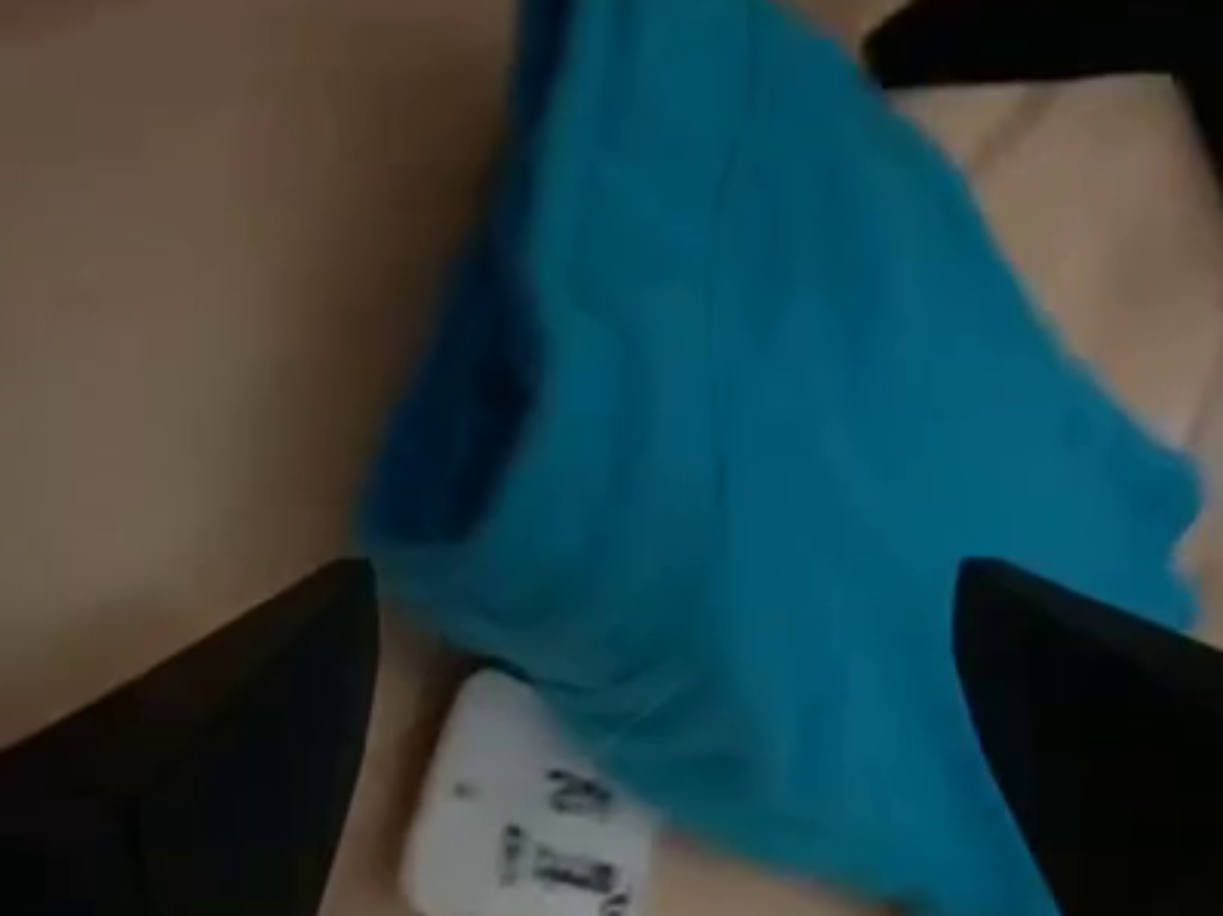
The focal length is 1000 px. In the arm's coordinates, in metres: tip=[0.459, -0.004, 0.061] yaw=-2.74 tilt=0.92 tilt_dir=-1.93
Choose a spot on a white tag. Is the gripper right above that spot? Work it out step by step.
White tag: pixel (523, 828)
Going straight down, the gripper lands at: (540, 619)
Error right in the picture ≈ 0.021 m
Error up in the picture ≈ -0.028 m
Picture right, in the arm's axes = (cos(yaw), sin(yaw)) = (cos(-2.74), sin(-2.74)) = (-0.920, -0.391)
Picture up, in the arm's axes = (-sin(yaw), cos(yaw)) = (0.391, -0.920)
Move = error right · picture right + error up · picture up = 0.021 · (-0.920, -0.391) + (-0.028) · (0.391, -0.920) = (-0.030, 0.018) m
Goal = tip + move = (0.459, -0.004) + (-0.030, 0.018) = (0.429, 0.014) m
Length of the move = √((-0.030)² + 0.018²) = 0.035 m
Lined up (within 0.02 m)? 0.035 ≥ 0.02, so no
